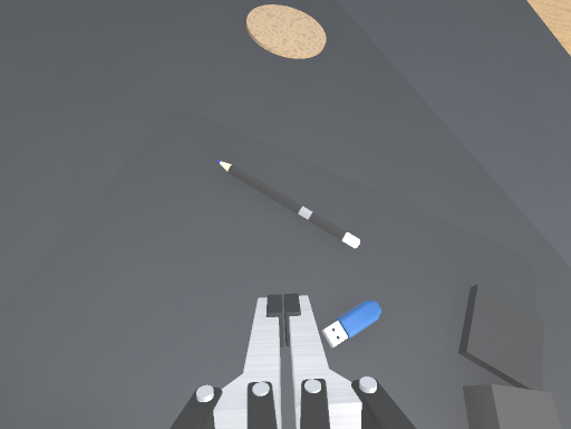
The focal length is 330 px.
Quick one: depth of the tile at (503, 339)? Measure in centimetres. 23.2 cm
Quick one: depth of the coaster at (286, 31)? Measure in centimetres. 36.7 cm
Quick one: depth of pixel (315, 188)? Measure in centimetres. 27.2 cm
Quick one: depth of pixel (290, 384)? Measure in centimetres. 19.5 cm
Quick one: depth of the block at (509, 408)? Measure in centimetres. 19.1 cm
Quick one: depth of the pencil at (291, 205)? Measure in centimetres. 25.0 cm
